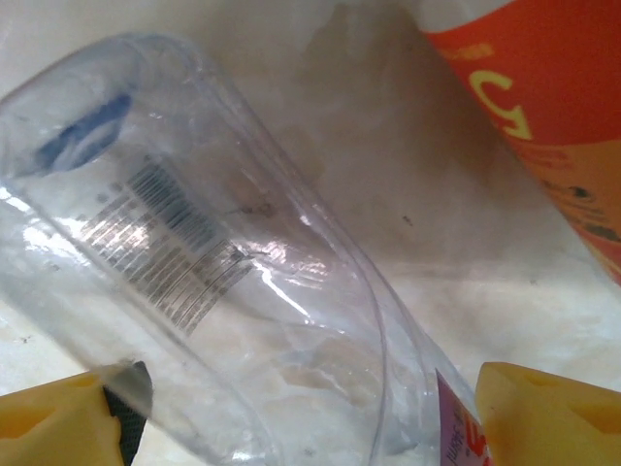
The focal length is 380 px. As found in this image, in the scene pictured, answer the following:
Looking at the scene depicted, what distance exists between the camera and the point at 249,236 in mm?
109

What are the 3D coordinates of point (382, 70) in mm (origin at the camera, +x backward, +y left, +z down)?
(-92, -18, -41)

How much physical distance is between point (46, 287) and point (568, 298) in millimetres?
162

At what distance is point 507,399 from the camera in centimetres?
8.0

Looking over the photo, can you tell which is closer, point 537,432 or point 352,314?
point 537,432

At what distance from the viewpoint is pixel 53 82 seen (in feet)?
0.295

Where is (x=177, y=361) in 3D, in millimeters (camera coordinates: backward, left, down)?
(-125, 44, 41)

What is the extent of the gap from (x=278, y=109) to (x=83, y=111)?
0.156 ft

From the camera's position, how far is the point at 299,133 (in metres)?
0.098

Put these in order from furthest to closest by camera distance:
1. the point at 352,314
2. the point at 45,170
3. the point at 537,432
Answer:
the point at 352,314 > the point at 45,170 > the point at 537,432

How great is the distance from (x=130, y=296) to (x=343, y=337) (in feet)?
0.220

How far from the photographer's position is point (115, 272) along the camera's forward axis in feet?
0.364

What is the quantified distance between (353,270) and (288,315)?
0.025m

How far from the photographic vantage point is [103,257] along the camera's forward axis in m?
0.109

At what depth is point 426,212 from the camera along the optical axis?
108 millimetres

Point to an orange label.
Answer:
(543, 116)

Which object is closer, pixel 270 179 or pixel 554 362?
pixel 270 179

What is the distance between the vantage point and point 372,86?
94 millimetres
